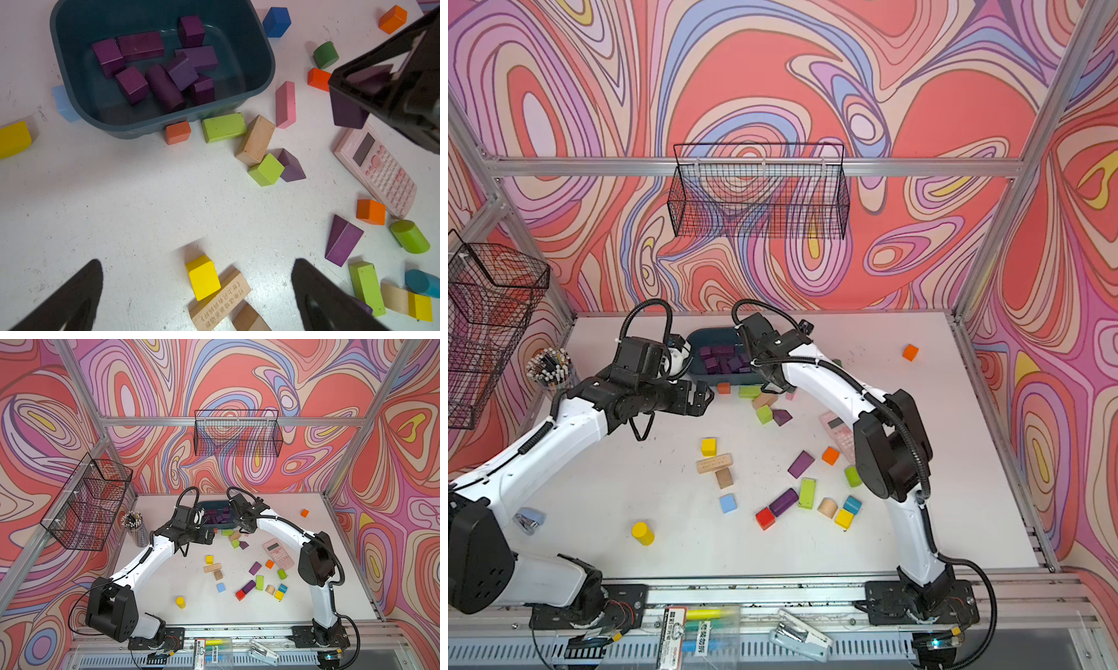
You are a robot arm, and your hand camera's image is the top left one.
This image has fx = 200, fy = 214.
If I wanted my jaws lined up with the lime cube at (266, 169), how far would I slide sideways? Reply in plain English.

For the fingers to line up with the lime cube at (266, 169), the hand should shift 9.0 centimeters to the right.

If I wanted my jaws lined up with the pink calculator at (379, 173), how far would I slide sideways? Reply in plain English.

For the fingers to line up with the pink calculator at (379, 173), the hand should shift 29.0 centimeters to the right.

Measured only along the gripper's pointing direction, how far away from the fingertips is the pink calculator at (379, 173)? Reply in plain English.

The forward offset of the pink calculator at (379, 173) from the gripper's fingertips along the approach axis is 20.5 centimeters.

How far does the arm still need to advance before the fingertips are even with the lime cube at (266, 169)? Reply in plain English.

Along the tool axis, the lime cube at (266, 169) sits beyond the tool tip by 16.0 centimeters.

